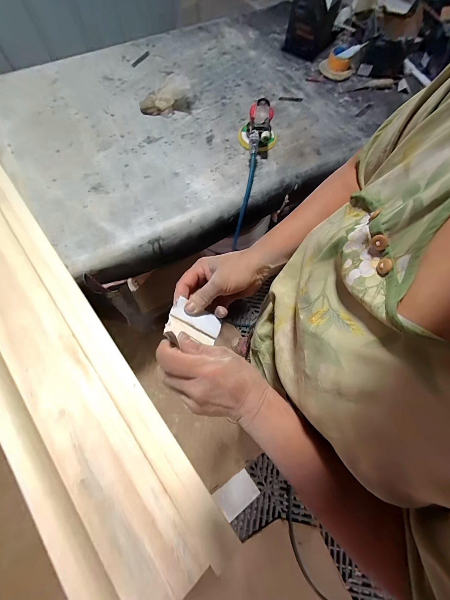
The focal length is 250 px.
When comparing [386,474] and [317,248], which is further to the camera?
[317,248]

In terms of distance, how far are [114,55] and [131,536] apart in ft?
4.275

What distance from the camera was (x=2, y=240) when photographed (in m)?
0.372

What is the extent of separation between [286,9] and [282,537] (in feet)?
6.621

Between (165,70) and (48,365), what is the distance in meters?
1.061

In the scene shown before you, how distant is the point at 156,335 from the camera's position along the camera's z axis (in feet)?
3.655

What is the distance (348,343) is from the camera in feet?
0.626

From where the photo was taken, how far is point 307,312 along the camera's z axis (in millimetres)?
238

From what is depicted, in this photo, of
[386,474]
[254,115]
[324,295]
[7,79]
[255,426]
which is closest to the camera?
[386,474]

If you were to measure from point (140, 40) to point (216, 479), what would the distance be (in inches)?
66.60

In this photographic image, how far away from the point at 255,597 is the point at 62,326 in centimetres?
116.9

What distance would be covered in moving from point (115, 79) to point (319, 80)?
70.3 cm

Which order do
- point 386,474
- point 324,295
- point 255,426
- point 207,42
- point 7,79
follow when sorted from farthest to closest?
point 207,42 > point 7,79 > point 255,426 > point 324,295 > point 386,474

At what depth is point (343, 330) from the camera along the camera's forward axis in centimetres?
20.2

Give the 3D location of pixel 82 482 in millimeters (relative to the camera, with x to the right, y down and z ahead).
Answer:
(-154, 197, 267)

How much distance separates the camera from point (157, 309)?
108.7cm

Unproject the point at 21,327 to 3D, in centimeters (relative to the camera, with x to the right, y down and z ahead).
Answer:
(-27.1, 3.6, 32.8)

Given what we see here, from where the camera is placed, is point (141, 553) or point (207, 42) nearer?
point (141, 553)

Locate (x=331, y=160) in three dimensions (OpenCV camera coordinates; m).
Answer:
(0.313, -0.410, 0.726)

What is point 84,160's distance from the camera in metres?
0.678

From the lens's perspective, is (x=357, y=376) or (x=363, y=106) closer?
(x=357, y=376)

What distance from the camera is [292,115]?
2.626 ft

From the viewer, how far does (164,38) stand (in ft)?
3.013
